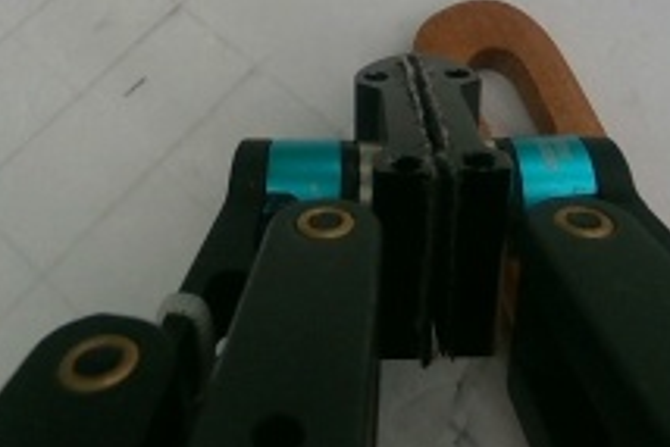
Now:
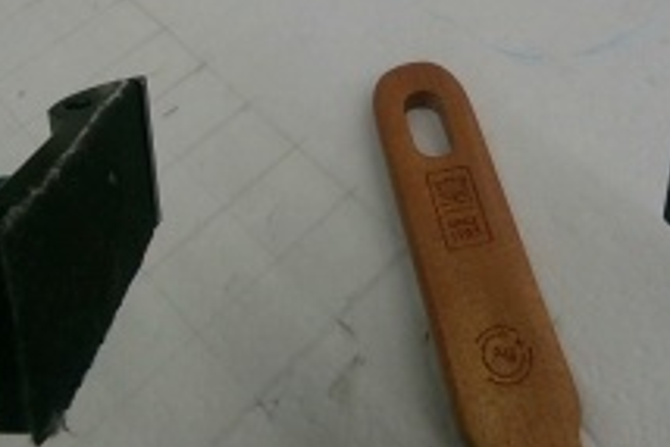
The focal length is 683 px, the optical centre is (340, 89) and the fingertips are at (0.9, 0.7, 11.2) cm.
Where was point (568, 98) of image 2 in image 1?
out of view
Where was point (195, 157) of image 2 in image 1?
[179, 163]
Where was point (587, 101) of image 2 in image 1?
out of view
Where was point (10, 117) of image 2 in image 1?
out of view
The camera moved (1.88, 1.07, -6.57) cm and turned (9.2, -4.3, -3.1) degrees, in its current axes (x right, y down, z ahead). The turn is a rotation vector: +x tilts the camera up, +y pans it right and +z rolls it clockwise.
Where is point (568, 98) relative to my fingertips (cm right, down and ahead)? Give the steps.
Same point in image 1: out of view, so can't triangulate
Estimated depth: about 18.1 cm
Right of the camera = (x - centre x) * depth / focal length = (568 - 340) * 18.1 / 683 = 6.0 cm
Down from the camera = (y - centre y) * depth / focal length = (98 - 89) * 18.1 / 683 = 0.2 cm
Offset = (right, down, depth) - fingertips = (6.0, 0.2, 18.1) - (0.9, 0.7, 11.2) = (5.1, -0.5, 6.9) cm
Between the fingers? no
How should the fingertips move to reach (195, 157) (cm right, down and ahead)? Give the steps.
Same point in image 1: (179, 163)
Lens distortion: small
Without the rotation = (179, 163) rotated by (-9.2, 4.3, 3.1) degrees = (222, 267)
Shift in y = 267 - 157 = 110 px
Pixels from centre = 267 - 89 = 178 px
Depth = (focal length * move down - pixels from centre * move ahead) / shift = (683 * 1.07 - 178 * (-6.57)) / 110 = (730.81 - (-1169.46)) / 110 = 1900.27 / 110 = 17.3 cm
Right of the camera = (x - centre x) * depth / focal length = (195 - 340) * 17.3 / 683 = -3.7 cm
Down from the camera = (y - centre y) * depth / focal length = (157 - 89) * 17.3 / 683 = 1.7 cm
Offset = (right, down, depth) - fingertips = (-3.7, 1.7, 17.3) - (0.9, 0.7, 11.2) = (-4.6, 1.0, 6.1) cm
Between the fingers? no
